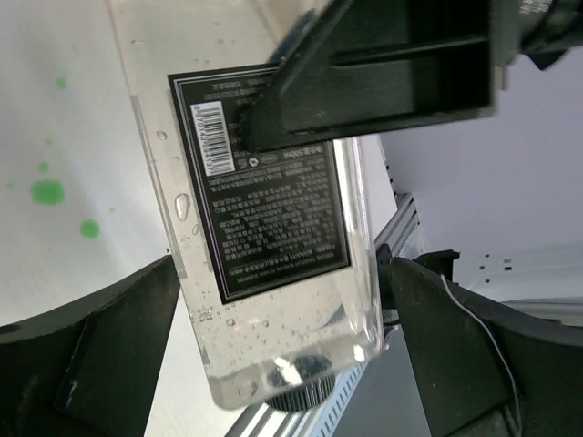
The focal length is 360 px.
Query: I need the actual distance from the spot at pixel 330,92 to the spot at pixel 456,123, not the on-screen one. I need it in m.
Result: My estimate is 0.677 m.
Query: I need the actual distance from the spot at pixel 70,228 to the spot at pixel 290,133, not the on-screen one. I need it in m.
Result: My estimate is 0.202 m.
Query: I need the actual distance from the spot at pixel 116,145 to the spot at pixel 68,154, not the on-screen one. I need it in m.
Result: My estimate is 0.036 m.
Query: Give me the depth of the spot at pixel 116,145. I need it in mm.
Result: The camera is 271 mm from the spot at pixel 116,145.
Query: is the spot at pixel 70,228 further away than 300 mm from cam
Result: No.
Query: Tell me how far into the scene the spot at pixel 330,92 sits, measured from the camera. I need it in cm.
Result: Somewhere near 10.8 cm.
